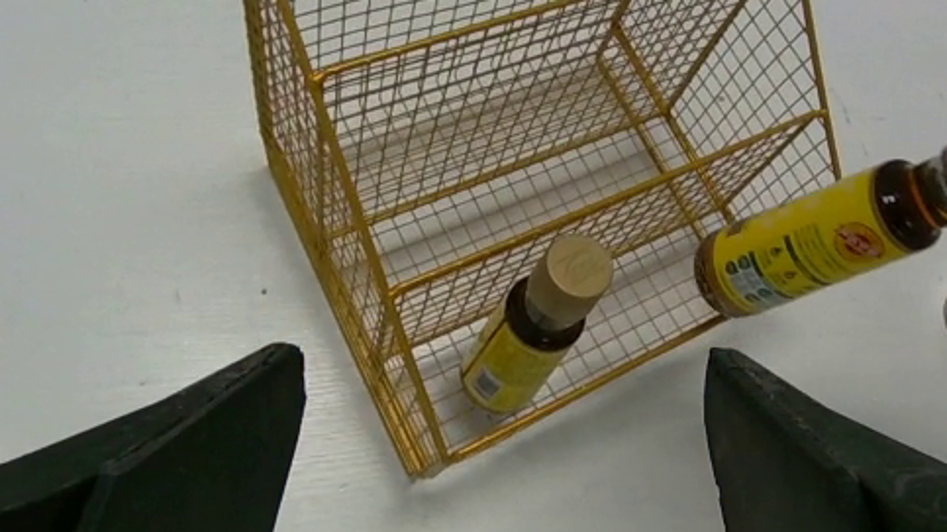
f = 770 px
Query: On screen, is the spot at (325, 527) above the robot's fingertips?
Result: No.
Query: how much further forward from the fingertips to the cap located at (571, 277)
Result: Still 4.2 inches.
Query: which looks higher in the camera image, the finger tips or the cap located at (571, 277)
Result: In the camera image, the cap located at (571, 277) appears higher than the finger tips.
